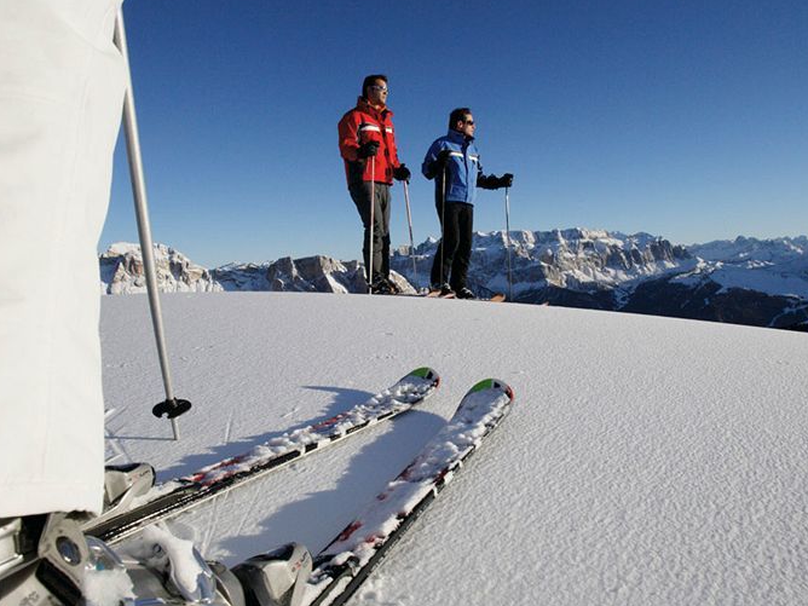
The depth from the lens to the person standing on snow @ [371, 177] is 461.2 cm.
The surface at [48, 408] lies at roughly 70.2 cm from the camera.
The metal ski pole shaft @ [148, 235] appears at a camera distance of 148.6 cm.
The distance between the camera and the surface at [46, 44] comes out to 73.6 cm.
